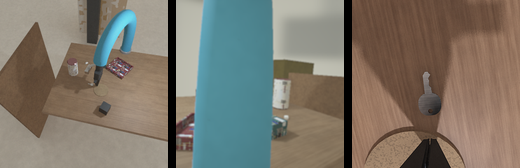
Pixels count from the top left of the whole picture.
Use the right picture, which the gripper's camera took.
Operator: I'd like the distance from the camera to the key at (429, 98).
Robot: Approximately 11.9 cm
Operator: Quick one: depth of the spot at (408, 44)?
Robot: Approximately 11.8 cm
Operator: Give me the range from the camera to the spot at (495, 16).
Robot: Approximately 11.3 cm
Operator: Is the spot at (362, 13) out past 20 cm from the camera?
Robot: No
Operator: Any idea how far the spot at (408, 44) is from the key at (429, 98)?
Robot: Approximately 5.0 cm
